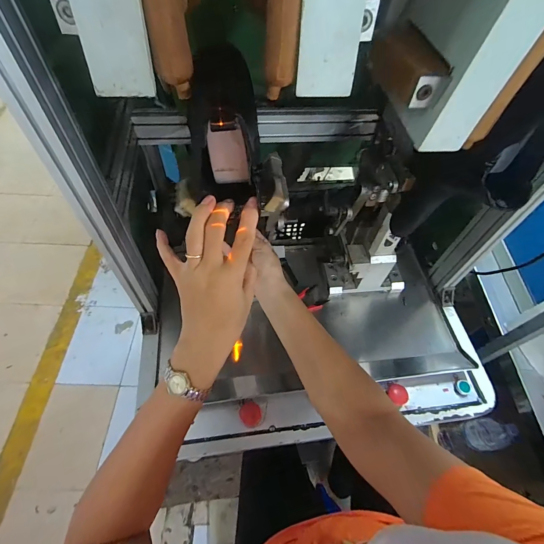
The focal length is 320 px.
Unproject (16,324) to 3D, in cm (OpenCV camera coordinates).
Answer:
(-126.0, 25.9, 155.9)

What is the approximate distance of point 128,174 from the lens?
0.553 m

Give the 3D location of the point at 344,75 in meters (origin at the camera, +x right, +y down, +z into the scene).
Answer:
(0.058, -0.158, 0.254)

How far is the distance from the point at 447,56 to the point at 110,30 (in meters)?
0.285

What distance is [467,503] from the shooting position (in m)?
0.272

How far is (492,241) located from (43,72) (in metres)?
0.729

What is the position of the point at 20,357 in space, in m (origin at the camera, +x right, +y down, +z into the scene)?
(-1.197, 0.407, 1.504)

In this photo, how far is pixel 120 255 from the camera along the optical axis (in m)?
0.505

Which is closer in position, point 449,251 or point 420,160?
point 420,160

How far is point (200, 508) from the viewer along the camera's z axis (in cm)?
121.5

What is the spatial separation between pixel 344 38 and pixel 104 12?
0.541 feet

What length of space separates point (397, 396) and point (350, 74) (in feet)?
1.894

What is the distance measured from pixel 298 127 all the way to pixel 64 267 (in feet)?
6.105

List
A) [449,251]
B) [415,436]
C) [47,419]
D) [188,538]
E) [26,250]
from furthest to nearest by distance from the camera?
[26,250], [47,419], [188,538], [449,251], [415,436]

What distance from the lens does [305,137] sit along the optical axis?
26.87 inches

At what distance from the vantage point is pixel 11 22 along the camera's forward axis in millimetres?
270

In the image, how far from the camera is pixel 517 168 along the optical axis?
1.105 feet

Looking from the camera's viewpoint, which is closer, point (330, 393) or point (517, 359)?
point (330, 393)

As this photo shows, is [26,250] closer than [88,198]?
No

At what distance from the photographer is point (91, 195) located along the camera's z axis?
1.327 feet

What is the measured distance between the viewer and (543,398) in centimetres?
76.5

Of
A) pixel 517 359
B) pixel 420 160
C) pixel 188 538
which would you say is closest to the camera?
pixel 420 160

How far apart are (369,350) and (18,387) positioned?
62.17 inches
